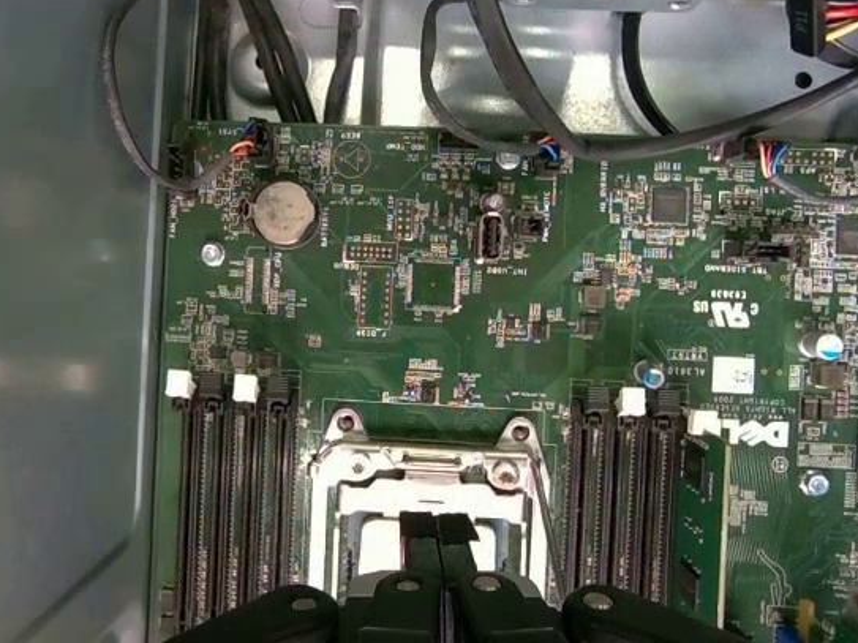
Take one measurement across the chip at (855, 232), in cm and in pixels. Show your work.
Real span: about 1.2 cm
Opposite edges: (855, 215), (855, 255)
Span in the image = 255 - 215 = 40 px
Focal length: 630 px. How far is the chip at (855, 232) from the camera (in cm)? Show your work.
Depth = focal length * real span / span in the image = 630 * 1.2 / 40 = 18.9 cm
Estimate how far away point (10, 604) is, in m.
0.137
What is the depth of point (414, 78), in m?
0.217
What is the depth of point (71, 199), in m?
0.155
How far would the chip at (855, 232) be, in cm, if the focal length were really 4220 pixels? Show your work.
Depth = focal length * real span / span in the image = 4220 * 1.2 / 40 = 126.6 cm
